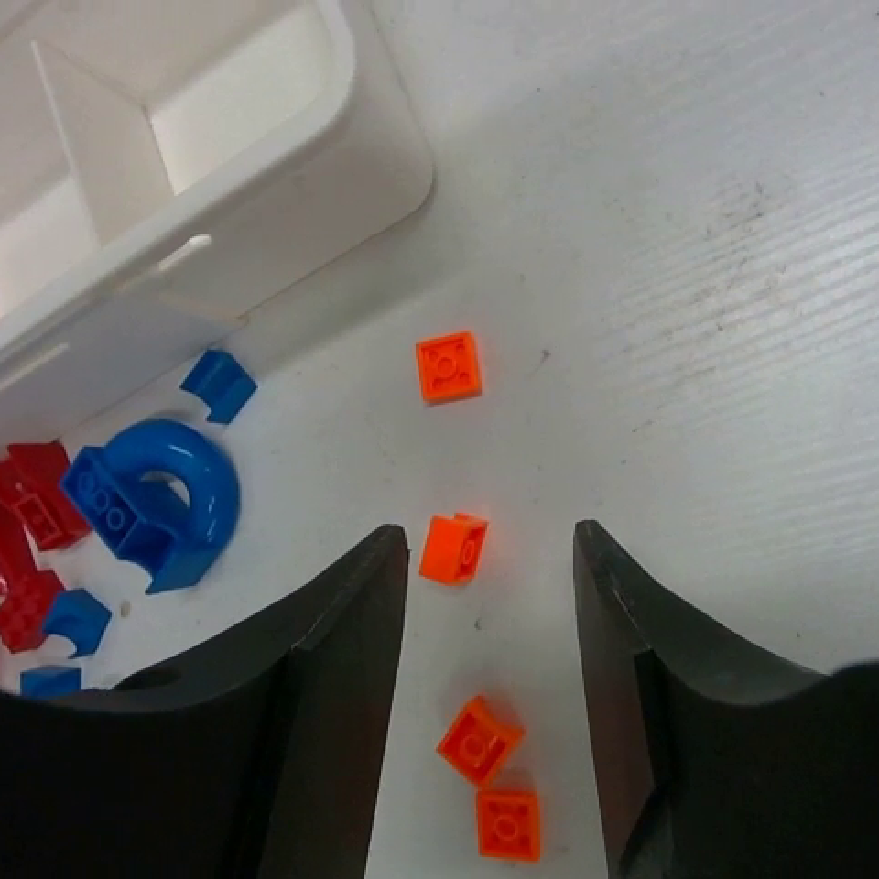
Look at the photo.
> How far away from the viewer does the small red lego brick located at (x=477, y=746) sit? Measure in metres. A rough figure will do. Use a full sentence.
Looking through the camera, the small red lego brick located at (x=477, y=746) is about 0.18 m away.
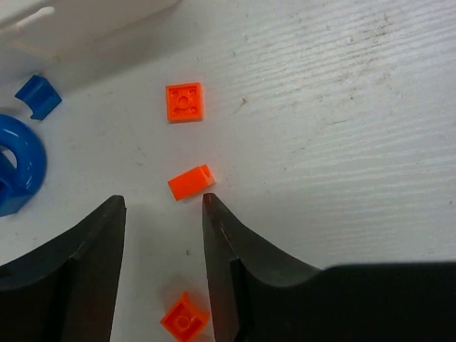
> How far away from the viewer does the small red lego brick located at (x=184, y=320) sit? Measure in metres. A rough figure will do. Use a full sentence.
Looking through the camera, the small red lego brick located at (x=184, y=320) is about 0.16 m away.
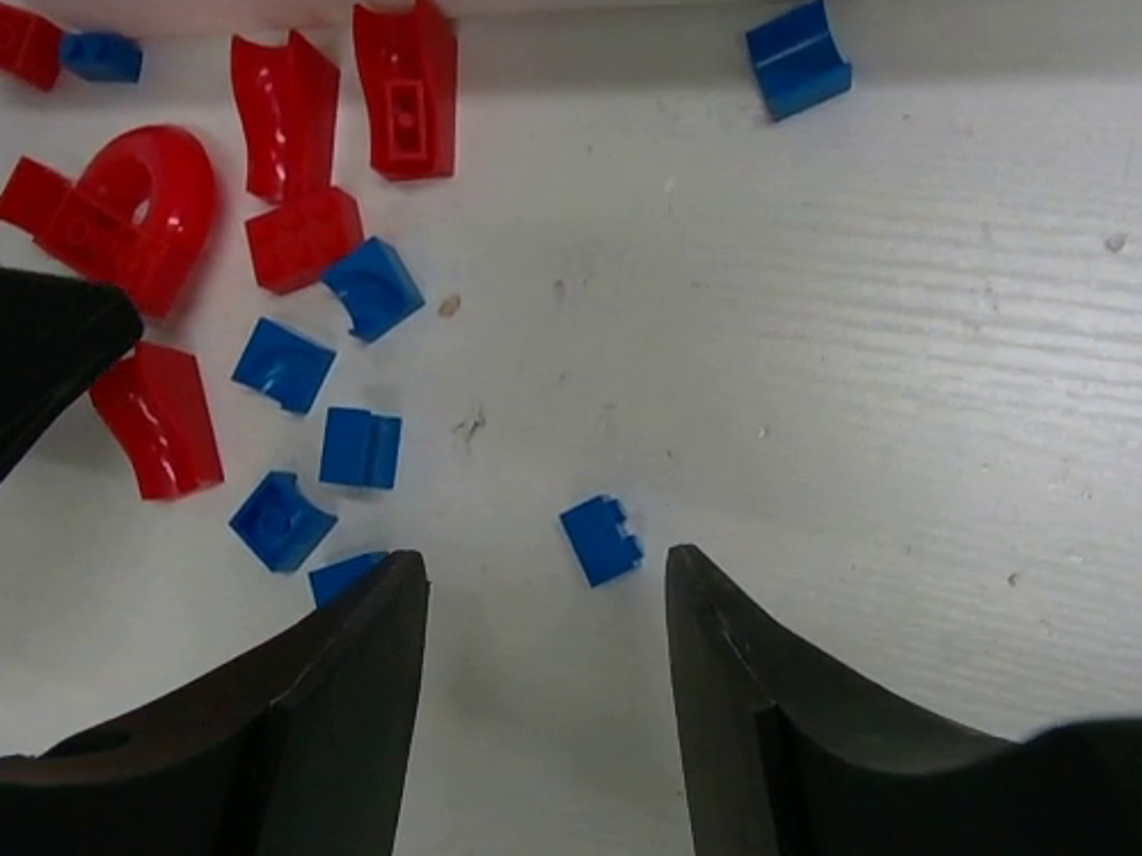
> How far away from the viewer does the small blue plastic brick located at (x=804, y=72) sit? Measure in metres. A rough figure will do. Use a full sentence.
Looking through the camera, the small blue plastic brick located at (x=804, y=72) is about 0.17 m away.
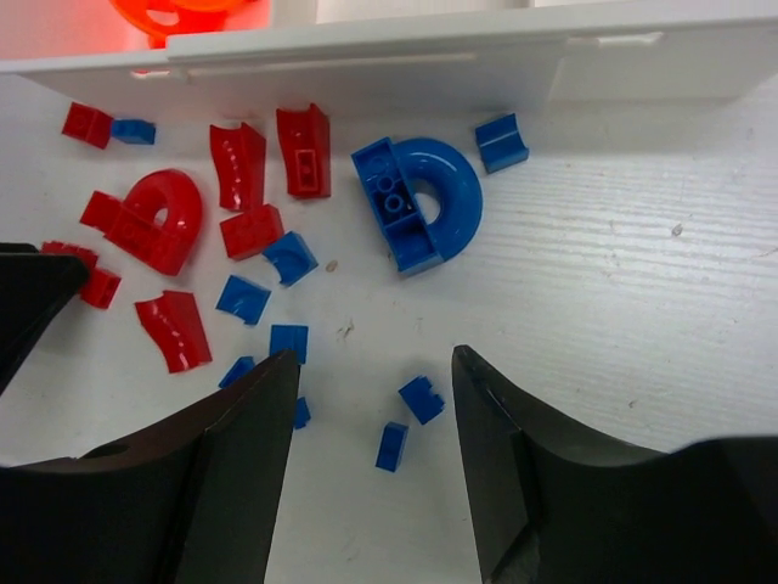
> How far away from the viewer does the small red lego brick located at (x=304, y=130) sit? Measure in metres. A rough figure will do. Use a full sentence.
Looking through the camera, the small red lego brick located at (x=304, y=130) is about 0.19 m away.
